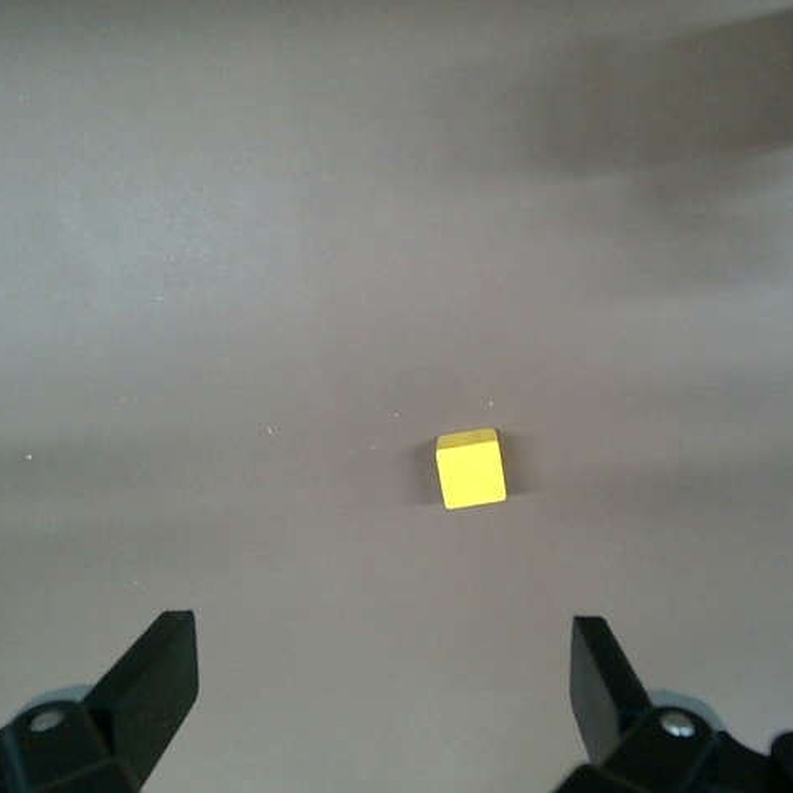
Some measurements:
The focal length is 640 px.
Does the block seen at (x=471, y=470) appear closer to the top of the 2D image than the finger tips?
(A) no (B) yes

(B)

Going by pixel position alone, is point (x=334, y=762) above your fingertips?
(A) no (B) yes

(A)

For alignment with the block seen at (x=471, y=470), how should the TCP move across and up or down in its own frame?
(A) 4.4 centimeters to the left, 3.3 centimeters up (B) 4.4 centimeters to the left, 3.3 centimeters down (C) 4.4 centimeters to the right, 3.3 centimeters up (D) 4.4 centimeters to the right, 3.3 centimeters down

(D)

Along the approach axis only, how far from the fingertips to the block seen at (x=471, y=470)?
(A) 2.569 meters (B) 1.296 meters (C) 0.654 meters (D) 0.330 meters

(D)

